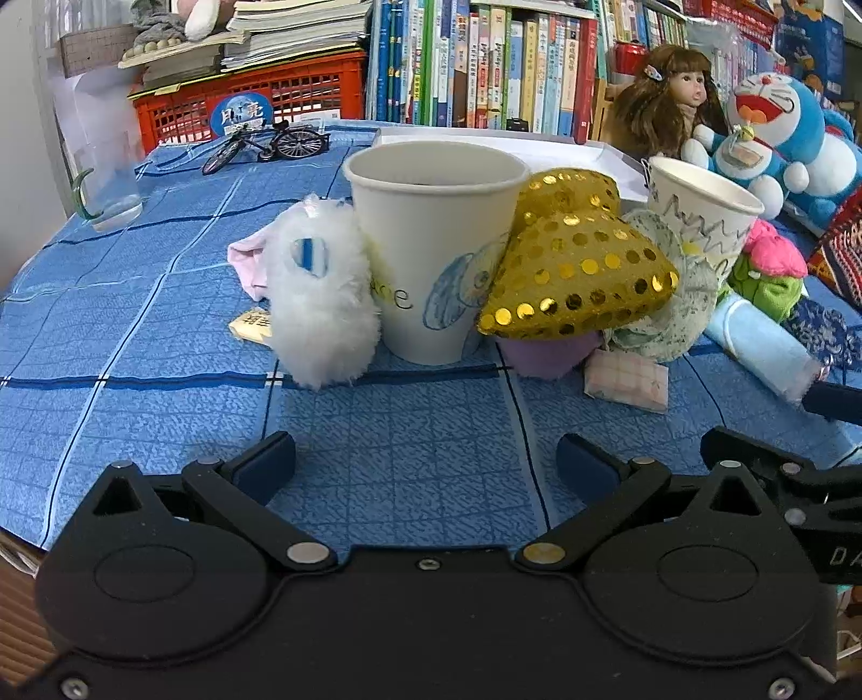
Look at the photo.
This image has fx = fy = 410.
### Toward the blue drawing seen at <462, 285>: must the doll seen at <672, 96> shift left or right in the frame?
Left.

### Considering only the image's vertical axis, to reach the blue drawing, which way does the doll need to move?
Down.

### Imagine the robot picked up the gold sequined cushion seen at <582, 271> and placed it at the doll. Would it have moved the object closer to the camera or farther from the camera?
Farther.

